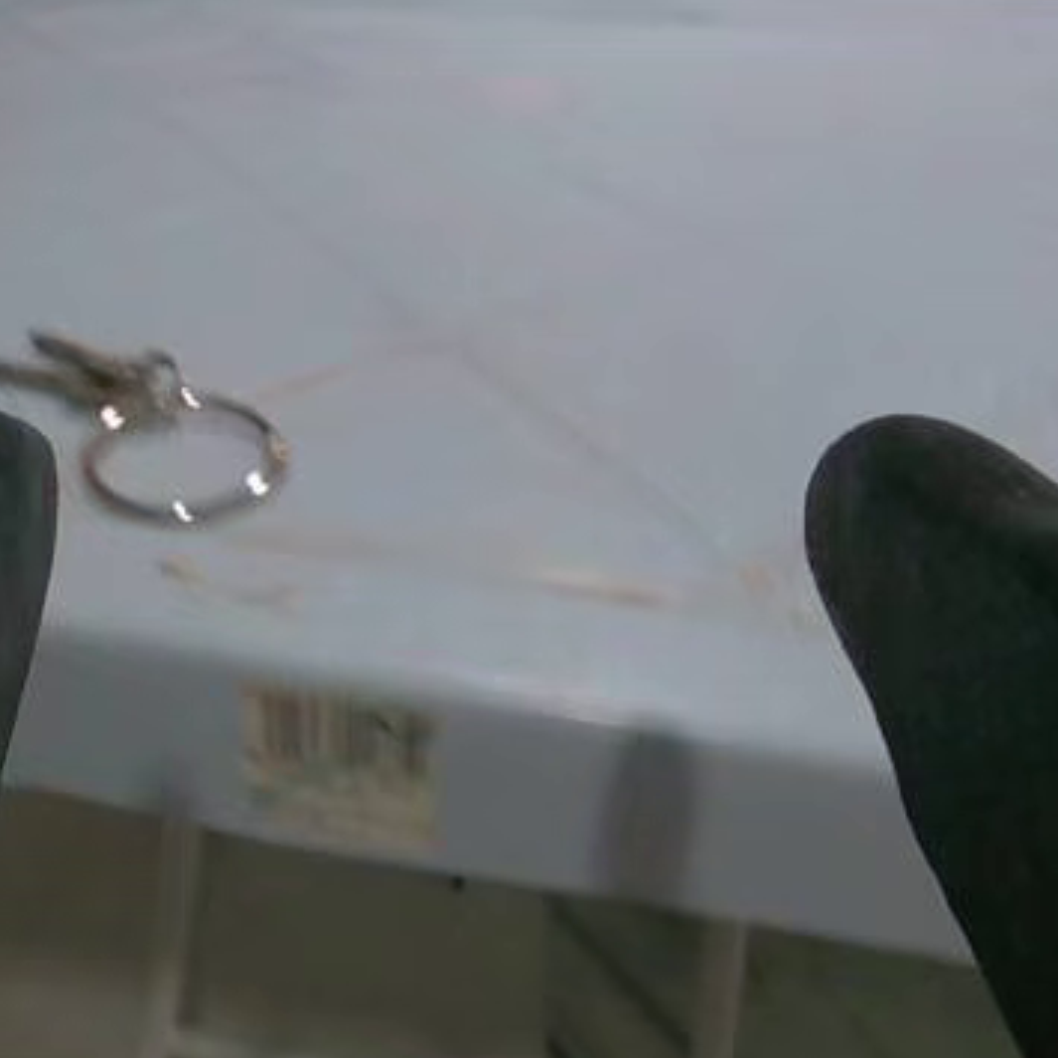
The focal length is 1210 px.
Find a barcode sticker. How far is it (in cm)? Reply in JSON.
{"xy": [341, 767], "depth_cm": 18.6}
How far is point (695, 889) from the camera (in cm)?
17.9
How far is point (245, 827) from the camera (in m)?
0.19
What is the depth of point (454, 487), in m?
0.24
